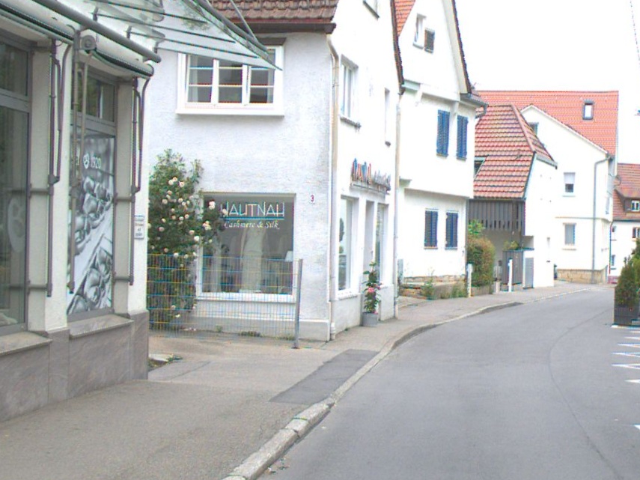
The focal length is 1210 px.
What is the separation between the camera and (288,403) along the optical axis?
12236 mm

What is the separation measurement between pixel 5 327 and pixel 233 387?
11.7ft

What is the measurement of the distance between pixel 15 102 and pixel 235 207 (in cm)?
1462

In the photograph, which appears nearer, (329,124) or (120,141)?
(120,141)

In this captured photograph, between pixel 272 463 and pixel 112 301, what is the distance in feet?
15.5

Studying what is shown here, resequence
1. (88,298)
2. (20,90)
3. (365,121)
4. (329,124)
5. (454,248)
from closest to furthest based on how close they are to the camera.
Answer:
(20,90) < (88,298) < (329,124) < (365,121) < (454,248)

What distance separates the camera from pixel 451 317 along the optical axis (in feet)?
94.9

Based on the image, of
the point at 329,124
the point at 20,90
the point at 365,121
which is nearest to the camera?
the point at 20,90

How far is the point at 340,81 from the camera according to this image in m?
20.2

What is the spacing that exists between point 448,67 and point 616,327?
43.2 feet

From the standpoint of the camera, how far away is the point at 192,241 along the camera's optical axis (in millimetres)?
20115

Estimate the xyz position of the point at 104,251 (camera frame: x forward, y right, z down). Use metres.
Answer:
(12.87, -2.22, 0.12)

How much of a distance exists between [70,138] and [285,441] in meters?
3.46

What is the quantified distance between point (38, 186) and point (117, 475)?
355cm

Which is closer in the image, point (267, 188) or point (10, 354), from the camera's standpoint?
point (10, 354)

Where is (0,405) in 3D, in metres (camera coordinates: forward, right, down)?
(9.86, -2.50, 1.24)

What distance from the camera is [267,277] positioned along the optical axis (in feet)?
76.5

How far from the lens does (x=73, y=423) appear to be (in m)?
10.1

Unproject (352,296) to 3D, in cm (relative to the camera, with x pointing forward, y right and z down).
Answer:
(2152, 57, 97)

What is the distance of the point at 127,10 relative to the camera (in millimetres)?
10606

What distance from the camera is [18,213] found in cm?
1092

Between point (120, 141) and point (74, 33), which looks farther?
point (120, 141)

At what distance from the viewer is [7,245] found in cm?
1089
